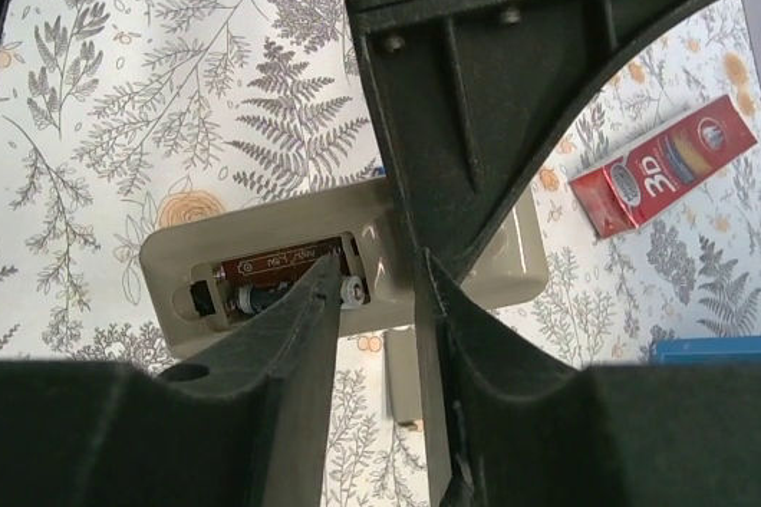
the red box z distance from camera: 44.2 centimeters.
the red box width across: 5.7 centimeters.
